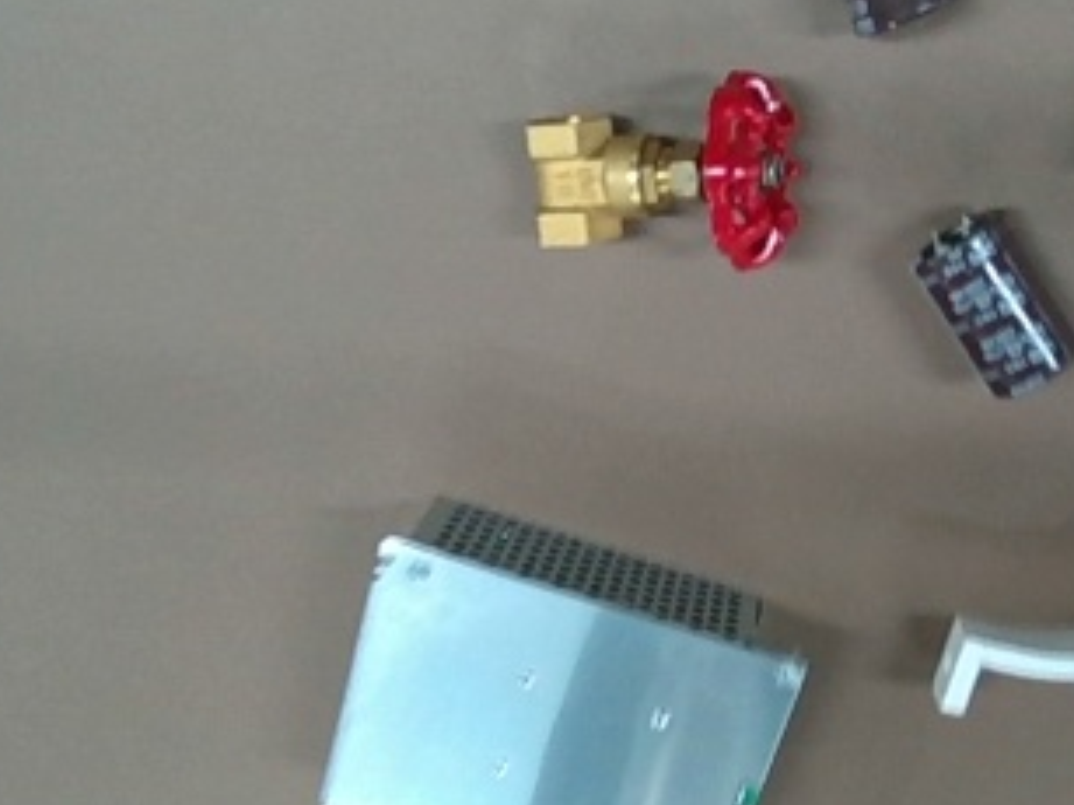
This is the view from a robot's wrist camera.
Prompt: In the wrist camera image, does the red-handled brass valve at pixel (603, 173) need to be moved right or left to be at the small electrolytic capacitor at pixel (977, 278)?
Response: right

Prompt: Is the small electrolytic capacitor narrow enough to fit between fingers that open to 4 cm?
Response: yes

